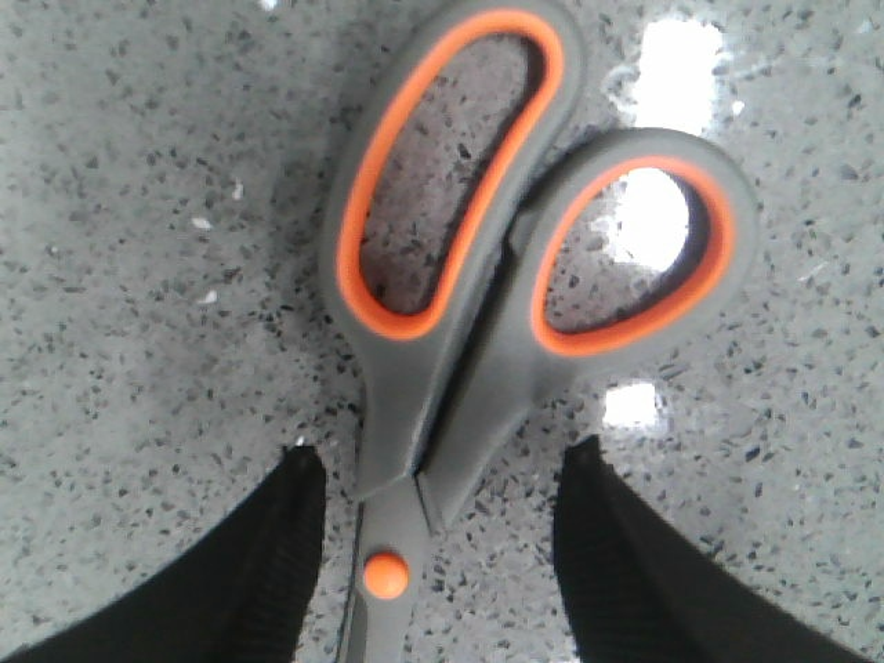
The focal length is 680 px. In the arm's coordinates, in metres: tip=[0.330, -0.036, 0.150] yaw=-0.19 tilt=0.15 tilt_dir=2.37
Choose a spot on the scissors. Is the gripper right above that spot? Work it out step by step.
Scissors: at (459, 369)
Spot straight below the gripper: (453, 434)
Offset right in the picture ≈ 0.000 m
Offset up in the picture ≈ 0.013 m
Picture right, in the arm's axes = (cos(yaw), sin(yaw)) = (cos(-0.19), sin(-0.19)) = (0.982, -0.189)
Picture up, in the arm's axes = (-sin(yaw), cos(yaw)) = (0.189, 0.982)
Move = offset right × picture right + offset up × picture up = 0.000 × (0.982, -0.189) + 0.013 × (0.189, 0.982) = (0.002, 0.013) m
New position = tip + move = (0.330, -0.036) + (0.002, 0.013) = (0.332, -0.023) m
Distance to move = √(0.002² + 0.013²) = 0.013 m
Lined up (within 0.02 m)? 0.013 < 0.02, so yes
